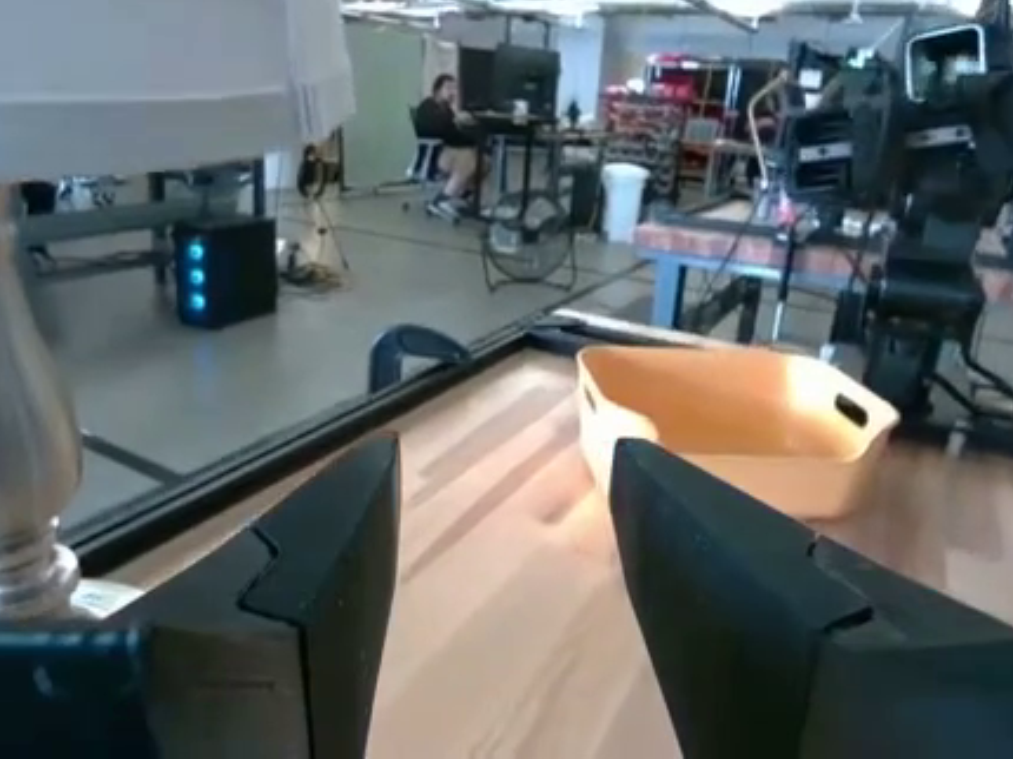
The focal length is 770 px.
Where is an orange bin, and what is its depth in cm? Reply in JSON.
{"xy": [747, 408], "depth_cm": 62.4}
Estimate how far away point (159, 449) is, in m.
2.411
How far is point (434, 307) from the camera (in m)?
4.128
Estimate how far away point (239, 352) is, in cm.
330.6
